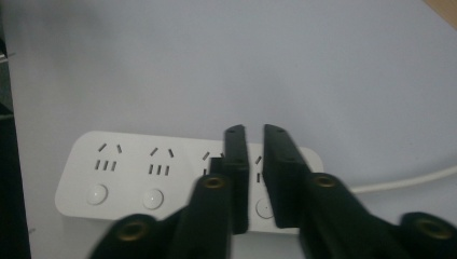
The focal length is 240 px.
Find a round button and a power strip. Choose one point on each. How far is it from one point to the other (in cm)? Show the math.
Round button: pixel (153, 196), depth ≈ 17.3 cm
Power strip: pixel (130, 175), depth ≈ 18.0 cm
Difference across the image ≈ 2.5 cm
Depth difference = 18.0 - 17.3 = 0.7 cm
Total distance = √(difference across the image² + depth difference²) = √(2.5² + 0.7²) = 2.6 cm
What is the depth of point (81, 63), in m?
0.259
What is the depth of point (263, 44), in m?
0.280
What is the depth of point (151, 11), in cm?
29.5
